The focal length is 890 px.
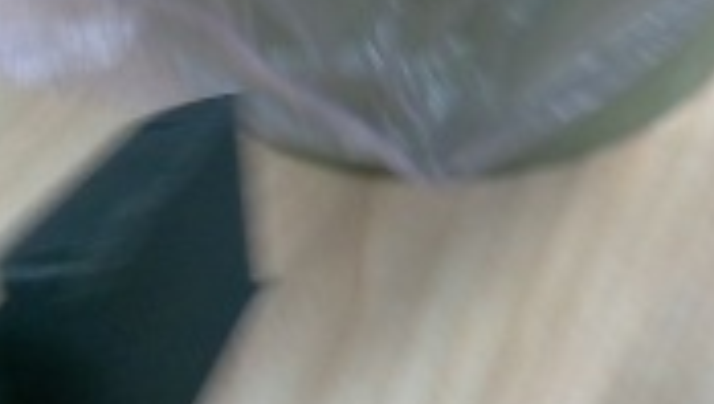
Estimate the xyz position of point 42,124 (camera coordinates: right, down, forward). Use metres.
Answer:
(-0.072, -0.019, 0.220)

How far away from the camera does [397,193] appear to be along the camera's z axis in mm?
191

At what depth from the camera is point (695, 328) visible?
0.162m

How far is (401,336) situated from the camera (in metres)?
0.173

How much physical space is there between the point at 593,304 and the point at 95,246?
117mm

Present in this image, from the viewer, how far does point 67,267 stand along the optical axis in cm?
7.1

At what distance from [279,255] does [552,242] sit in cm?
5.6

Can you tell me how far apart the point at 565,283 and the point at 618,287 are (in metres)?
0.010

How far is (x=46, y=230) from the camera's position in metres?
0.077

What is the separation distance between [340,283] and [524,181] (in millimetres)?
44

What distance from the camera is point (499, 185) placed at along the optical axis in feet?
0.615

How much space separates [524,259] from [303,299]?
45 mm

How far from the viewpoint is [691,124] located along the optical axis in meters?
0.187

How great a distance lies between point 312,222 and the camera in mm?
191

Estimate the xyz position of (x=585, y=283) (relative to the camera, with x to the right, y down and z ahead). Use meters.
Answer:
(0.045, 0.016, 0.172)

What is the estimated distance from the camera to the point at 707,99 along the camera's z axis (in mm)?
191

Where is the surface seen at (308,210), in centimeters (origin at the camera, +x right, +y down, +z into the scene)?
(-1.0, 0.2, 19.3)
